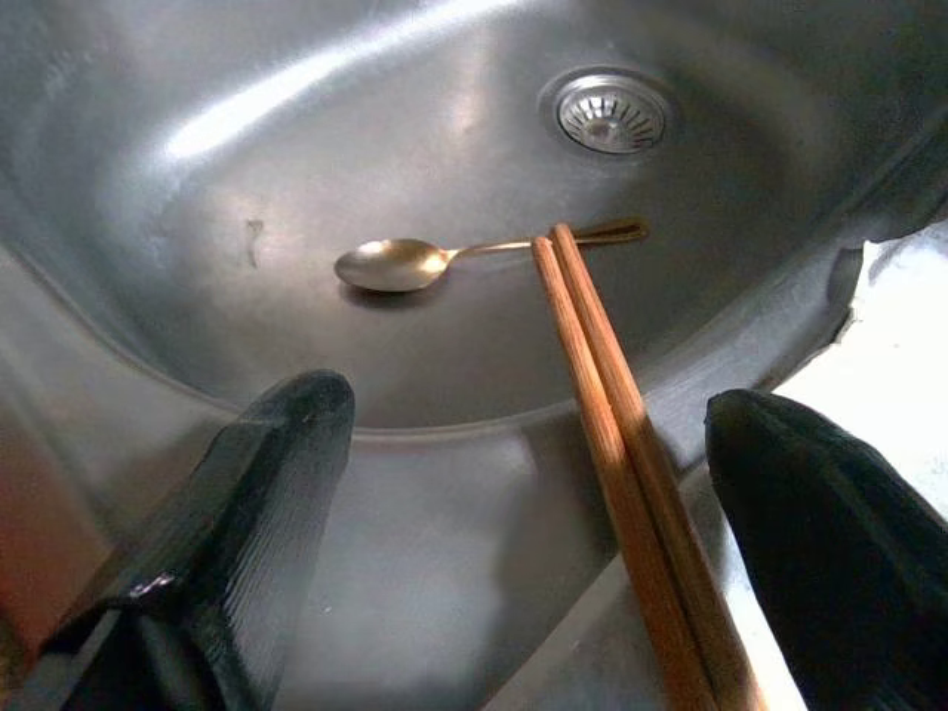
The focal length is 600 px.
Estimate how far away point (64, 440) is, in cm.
12.3
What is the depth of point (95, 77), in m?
0.326
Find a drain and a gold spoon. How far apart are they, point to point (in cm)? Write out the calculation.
Drain: at (613, 114), depth: about 45.5 cm
Gold spoon: at (382, 265), depth: about 35.9 cm
Gap in the image plane: about 20.7 cm
Depth gap = 45.5 - 35.9 = 9.6 cm
Distance = sqrt(gap in the image plane^2 + depth gap^2) = sqrt(20.7^2 + 9.6^2) = 22.8 cm
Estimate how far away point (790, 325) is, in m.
0.133
